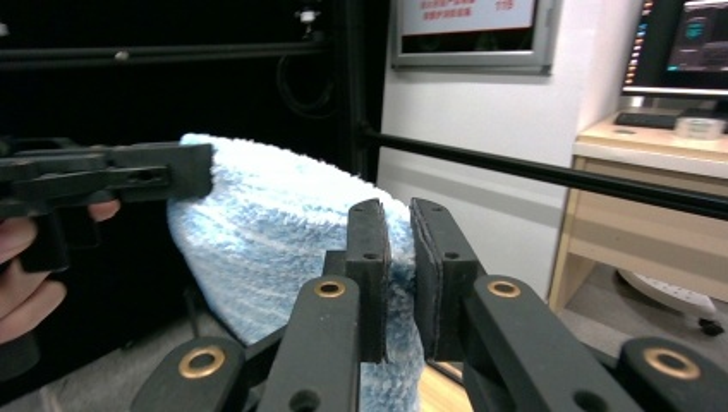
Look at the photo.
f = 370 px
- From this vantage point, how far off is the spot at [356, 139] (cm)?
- Measured from the camera, the spot at [356, 139] is 142.3 centimetres away.
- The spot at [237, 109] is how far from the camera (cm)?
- The distance between the lens and the spot at [237, 109] is 125.6 centimetres.
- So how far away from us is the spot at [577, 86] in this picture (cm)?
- The spot at [577, 86] lies at roughly 109.3 centimetres from the camera.
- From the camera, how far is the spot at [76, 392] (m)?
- The spot at [76, 392] appears at a camera distance of 1.204 metres.
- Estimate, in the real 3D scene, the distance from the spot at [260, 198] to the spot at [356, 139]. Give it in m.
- The distance separating the spot at [260, 198] and the spot at [356, 139] is roughly 1.294 metres.
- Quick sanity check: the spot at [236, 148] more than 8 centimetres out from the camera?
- Yes.
